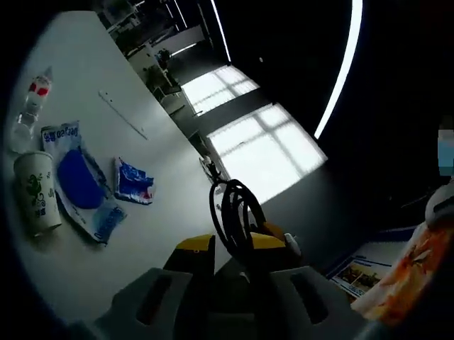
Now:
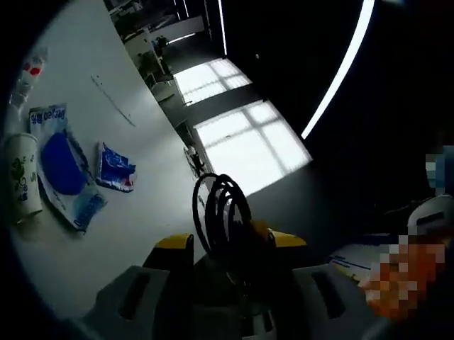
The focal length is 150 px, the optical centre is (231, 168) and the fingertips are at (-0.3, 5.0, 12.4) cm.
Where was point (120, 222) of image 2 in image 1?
[140, 233]
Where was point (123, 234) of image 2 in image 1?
[144, 245]
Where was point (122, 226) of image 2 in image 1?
[142, 237]
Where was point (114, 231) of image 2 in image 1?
[134, 242]
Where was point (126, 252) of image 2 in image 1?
[142, 262]
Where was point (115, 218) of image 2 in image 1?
[134, 230]
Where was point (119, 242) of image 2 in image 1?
[139, 253]
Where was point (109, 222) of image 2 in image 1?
[129, 234]
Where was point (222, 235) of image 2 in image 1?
[242, 239]
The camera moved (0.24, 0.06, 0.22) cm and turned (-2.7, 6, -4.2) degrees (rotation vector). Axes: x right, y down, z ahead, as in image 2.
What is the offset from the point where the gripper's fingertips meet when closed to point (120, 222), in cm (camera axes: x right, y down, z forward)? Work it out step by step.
In image 1: (140, 233)
Lens distortion: too large to triangulate
Depth ≈ 23.5 cm
Right of the camera ≈ -23.5 cm
Down from the camera ≈ 11.4 cm
Offset = (right, down, depth) − fingertips = (-23.5, 11.4, 23.5) − (-0.3, 5.0, 12.4) = (-23.2, 6.4, 11.1) cm
Is that point where the fingertips would close? no
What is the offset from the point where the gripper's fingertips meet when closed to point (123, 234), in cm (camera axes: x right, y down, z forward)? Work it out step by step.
In image 1: (144, 245)
Lens distortion: too large to triangulate
Depth ≈ 22.7 cm
Right of the camera ≈ -22.3 cm
Down from the camera ≈ 13.7 cm
Offset = (right, down, depth) − fingertips = (-22.3, 13.7, 22.7) − (-0.3, 5.0, 12.4) = (-22.0, 8.7, 10.3) cm
Is that point where the fingertips would close? no
